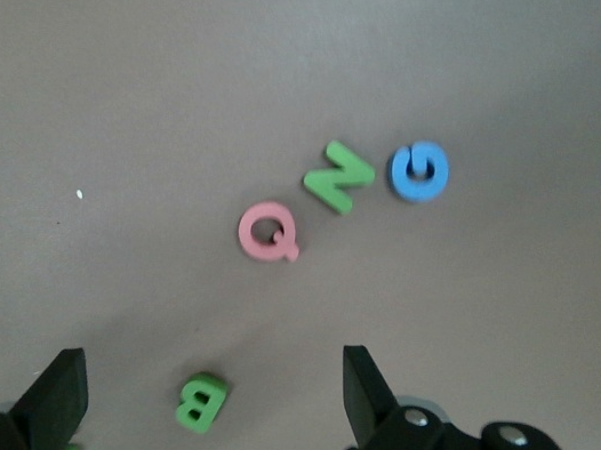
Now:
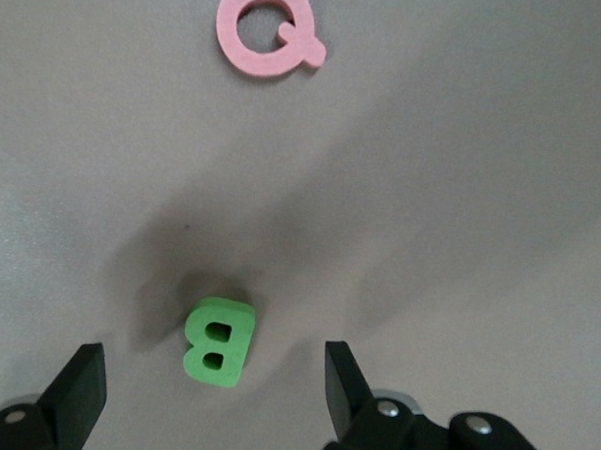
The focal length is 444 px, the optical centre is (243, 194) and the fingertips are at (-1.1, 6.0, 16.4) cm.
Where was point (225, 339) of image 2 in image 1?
[204, 403]
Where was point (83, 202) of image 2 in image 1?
[135, 309]
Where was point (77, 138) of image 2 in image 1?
[141, 273]
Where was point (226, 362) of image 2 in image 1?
[202, 417]
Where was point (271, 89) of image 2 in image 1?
[264, 267]
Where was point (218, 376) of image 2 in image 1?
[195, 425]
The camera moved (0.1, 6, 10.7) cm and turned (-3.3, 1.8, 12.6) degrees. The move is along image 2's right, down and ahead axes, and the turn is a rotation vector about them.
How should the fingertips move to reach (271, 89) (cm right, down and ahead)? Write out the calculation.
Same point in image 1: (264, 267)
Lens distortion: small
With the camera's turn undone = (264, 267) rotated by (3.3, -1.8, -12.6) degrees = (263, 236)
Parallax in y = 236 − 89 = 147 px
Pixels from centre = 236 − 194 = 42 px
Depth = (focal length × move down − pixels from centre × move ahead) ÷ parallax = (444 × 6 − 42 × 10.7) ÷ 147 = (2664 − 449.4) ÷ 147 = 2214.6 ÷ 147 = 15.1 cm
Right of the camera = (x − centre x) × depth ÷ focal length = (271 − 243) × 15.1 ÷ 444 = 1.0 cm
Down from the camera = (y − centre y) × depth ÷ focal length = (89 − 194) × 15.1 ÷ 444 = -3.6 cm
From the fingertips = (right, down, depth) − fingertips = (1.0, -3.6, 15.1) − (-1.1, 6.0, 16.4) = (2.1, -9.6, -1.3) cm
Between the fingers? no
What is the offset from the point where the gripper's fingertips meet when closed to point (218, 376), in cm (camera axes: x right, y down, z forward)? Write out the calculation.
Same point in image 1: (195, 425)
Lens distortion: small, but the point shifts too little to triangulate reliably
Estimated depth ≈ 16.2 cm
Right of the camera = (x − centre x) × depth ÷ focal length = (218 − 243) × 16.2 ÷ 444 = -0.9 cm
Down from the camera = (y − centre y) × depth ÷ focal length = (376 − 194) × 16.2 ÷ 444 = 6.6 cm
From the fingertips = (right, down, depth) − fingertips = (-0.9, 6.6, 16.2) − (-1.1, 6.0, 16.4) = (0.2, 0.6, -0.2) cm
Between the fingers? yes
